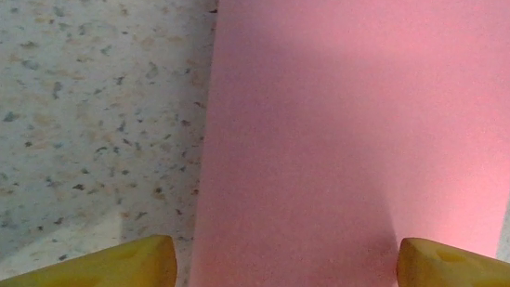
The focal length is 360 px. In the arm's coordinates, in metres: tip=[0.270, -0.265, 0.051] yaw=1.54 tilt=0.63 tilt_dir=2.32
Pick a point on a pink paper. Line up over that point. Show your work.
Pink paper: at (380, 30)
Where the gripper would land: (285, 257)
Gap right in the image ≈ 0.018 m
Gap up in the image ≈ 0.057 m
Image right, in the arm's axes = (cos(yaw), sin(yaw)) = (cos(1.54), sin(1.54)) = (0.031, 1.000)
Image up, in the arm's axes = (-sin(yaw), cos(yaw)) = (-1.000, 0.031)
Move = gap right × image right + gap up × image up = 0.018 × (0.031, 1.000) + 0.057 × (-1.000, 0.031) = (-0.056, 0.020) m
Target = tip + move = (0.270, -0.265) + (-0.056, 0.020) = (0.214, -0.245) m
Length of the move = √((-0.056)² + 0.020²) = 0.059 m
Lined up to begin with (within 0.02 m)? 0.059 ≥ 0.02, so no
